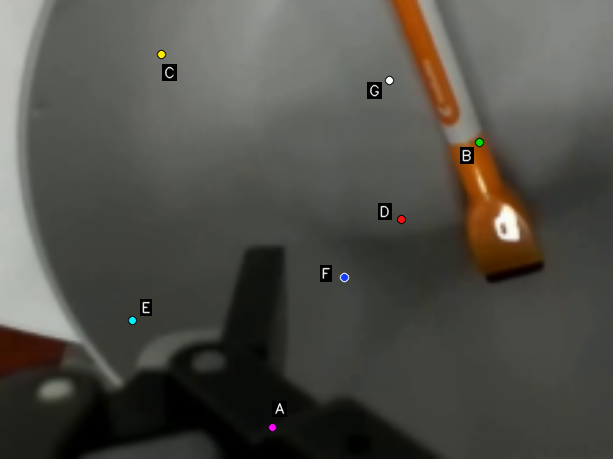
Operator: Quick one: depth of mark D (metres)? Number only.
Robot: 0.234
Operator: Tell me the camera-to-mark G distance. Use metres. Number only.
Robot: 0.221
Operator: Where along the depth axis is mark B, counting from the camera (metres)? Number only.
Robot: 0.215
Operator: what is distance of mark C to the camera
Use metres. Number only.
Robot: 0.202
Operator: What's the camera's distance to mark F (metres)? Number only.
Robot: 0.231
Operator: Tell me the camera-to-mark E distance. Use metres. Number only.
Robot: 0.196
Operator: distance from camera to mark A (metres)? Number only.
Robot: 0.097
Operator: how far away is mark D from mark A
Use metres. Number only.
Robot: 0.142
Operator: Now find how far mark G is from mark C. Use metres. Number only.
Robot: 0.059
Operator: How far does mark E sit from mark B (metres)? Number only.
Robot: 0.095
